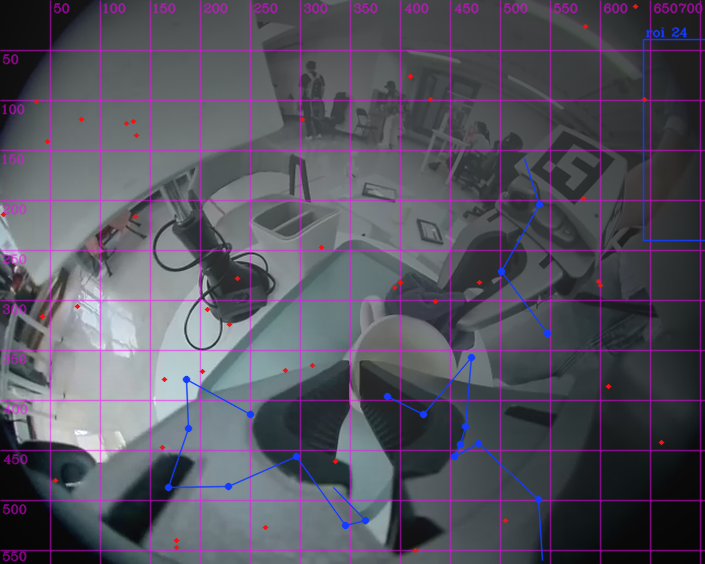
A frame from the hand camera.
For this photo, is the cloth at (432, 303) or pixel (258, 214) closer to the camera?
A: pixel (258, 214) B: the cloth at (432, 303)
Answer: B
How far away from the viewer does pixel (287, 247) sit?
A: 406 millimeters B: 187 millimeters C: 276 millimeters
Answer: B
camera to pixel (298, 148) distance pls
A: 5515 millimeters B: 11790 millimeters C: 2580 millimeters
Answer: C
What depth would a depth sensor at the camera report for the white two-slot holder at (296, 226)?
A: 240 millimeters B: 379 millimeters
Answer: A
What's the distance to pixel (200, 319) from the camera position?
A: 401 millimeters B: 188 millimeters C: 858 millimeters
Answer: B
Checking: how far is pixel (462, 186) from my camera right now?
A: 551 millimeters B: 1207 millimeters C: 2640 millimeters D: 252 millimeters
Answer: C
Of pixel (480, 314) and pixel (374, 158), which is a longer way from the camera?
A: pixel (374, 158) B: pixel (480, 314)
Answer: A
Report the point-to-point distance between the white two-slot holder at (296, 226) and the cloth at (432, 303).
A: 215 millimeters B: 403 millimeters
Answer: A
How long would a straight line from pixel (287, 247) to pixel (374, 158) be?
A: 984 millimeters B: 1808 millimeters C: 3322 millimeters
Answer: C
